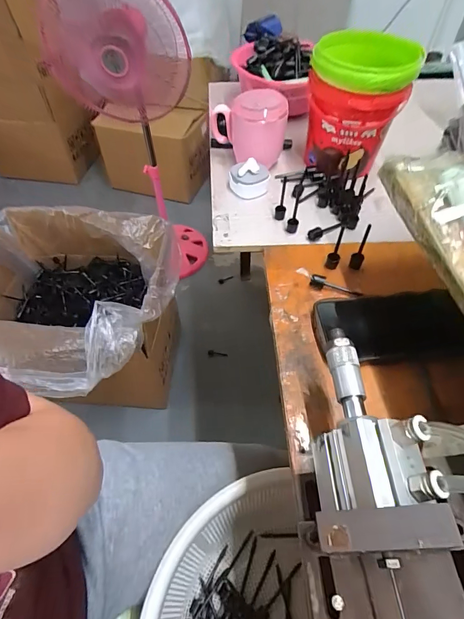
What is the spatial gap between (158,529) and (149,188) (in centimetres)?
147.3

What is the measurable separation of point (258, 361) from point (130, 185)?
1.054m

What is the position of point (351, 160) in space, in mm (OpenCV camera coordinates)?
(170, -212, 510)

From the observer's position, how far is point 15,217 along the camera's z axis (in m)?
0.919

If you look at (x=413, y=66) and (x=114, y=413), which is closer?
(x=413, y=66)

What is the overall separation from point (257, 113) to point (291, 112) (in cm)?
18.1

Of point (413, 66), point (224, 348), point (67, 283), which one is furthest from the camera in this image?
point (224, 348)

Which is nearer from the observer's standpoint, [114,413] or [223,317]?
[114,413]

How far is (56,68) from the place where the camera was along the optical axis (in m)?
0.960

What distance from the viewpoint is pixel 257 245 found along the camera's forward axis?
18.26 inches

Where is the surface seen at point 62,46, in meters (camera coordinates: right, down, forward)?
(-0.412, -0.640, 0.872)

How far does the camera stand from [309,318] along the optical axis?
0.390 metres

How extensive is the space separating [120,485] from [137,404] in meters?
0.655

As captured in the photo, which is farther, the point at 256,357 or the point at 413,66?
the point at 256,357

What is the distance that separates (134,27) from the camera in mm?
803

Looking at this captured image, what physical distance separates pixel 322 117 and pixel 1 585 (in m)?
0.570

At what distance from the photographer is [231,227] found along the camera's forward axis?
19.14 inches

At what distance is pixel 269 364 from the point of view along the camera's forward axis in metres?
1.101

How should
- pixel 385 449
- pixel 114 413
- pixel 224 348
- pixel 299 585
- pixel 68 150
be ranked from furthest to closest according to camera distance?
pixel 68 150
pixel 224 348
pixel 114 413
pixel 299 585
pixel 385 449

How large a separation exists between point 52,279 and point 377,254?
2.952 feet

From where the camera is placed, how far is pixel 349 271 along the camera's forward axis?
0.435 meters

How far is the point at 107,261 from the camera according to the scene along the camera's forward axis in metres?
1.014

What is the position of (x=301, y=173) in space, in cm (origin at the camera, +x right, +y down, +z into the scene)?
(10.6, -20.6, 54.4)
